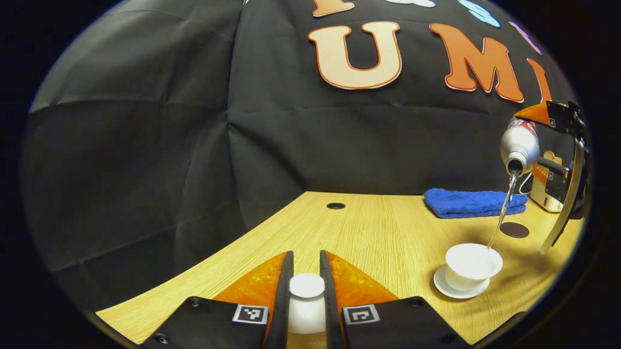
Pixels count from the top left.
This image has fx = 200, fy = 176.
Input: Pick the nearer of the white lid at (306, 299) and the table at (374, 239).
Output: The white lid is the nearer one.
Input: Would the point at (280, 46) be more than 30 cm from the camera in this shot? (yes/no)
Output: Yes
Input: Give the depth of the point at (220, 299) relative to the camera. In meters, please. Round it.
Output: 0.07 m or so.
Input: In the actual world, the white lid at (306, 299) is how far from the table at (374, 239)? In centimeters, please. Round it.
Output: Straight line: 30 cm.
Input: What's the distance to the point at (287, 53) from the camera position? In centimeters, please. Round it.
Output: I'd say 56 cm.
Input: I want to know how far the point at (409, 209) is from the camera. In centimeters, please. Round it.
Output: I'd estimate 50 cm.
